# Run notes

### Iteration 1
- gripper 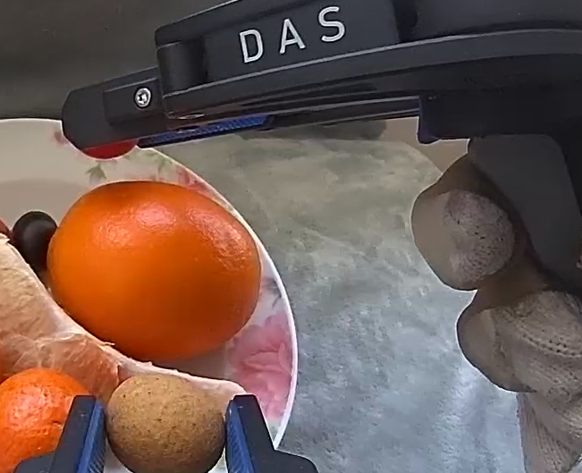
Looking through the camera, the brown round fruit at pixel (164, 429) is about 4.2 inches away.
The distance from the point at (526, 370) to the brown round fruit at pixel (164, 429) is 3.3 inches.

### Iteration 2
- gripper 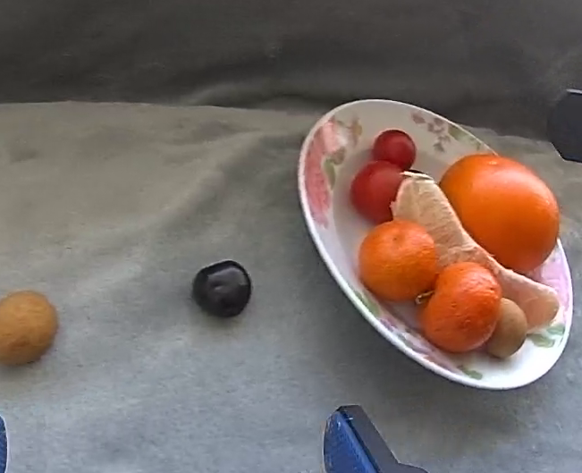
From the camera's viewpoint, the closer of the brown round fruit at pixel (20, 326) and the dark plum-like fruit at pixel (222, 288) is the brown round fruit.
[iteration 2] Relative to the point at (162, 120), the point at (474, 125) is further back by 5.4 inches.

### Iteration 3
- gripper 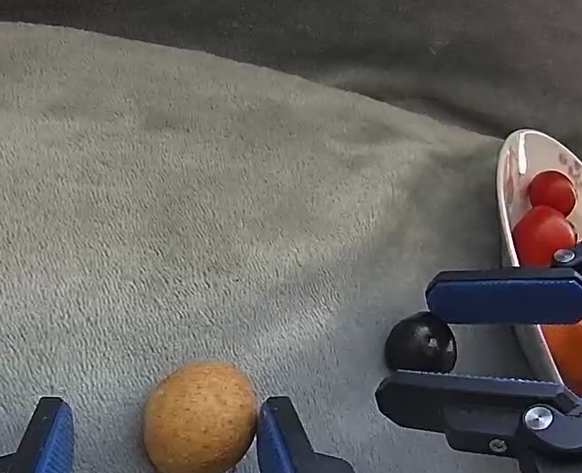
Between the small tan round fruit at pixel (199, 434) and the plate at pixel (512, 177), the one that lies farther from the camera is the plate.

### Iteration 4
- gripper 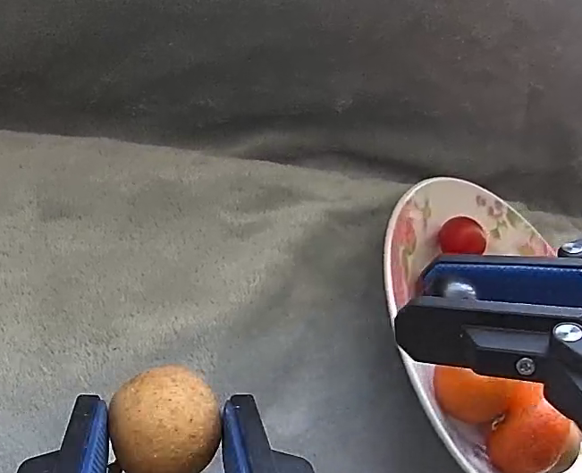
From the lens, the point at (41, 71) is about 8.3 inches away.

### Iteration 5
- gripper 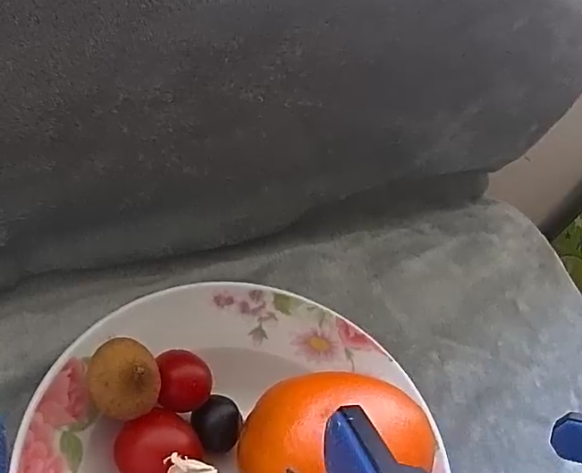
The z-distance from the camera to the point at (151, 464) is 7.1 inches.
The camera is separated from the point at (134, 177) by 8.7 inches.
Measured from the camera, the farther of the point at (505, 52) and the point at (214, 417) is the point at (505, 52).

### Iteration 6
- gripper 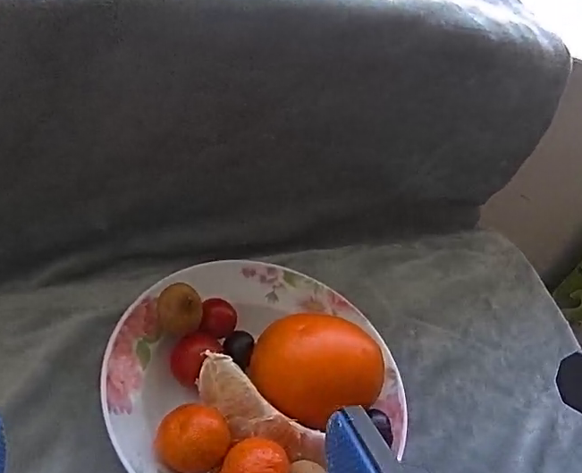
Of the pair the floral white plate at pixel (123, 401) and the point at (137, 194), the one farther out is the point at (137, 194).
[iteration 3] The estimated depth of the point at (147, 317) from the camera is 5.6 inches.
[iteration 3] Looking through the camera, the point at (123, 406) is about 5.0 inches away.
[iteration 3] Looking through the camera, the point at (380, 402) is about 5.8 inches away.
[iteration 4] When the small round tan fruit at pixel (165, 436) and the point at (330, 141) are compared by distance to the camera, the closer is the small round tan fruit at pixel (165, 436).
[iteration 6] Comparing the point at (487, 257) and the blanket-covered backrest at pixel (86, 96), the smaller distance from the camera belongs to the blanket-covered backrest at pixel (86, 96).
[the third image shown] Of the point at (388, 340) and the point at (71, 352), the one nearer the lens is the point at (71, 352).
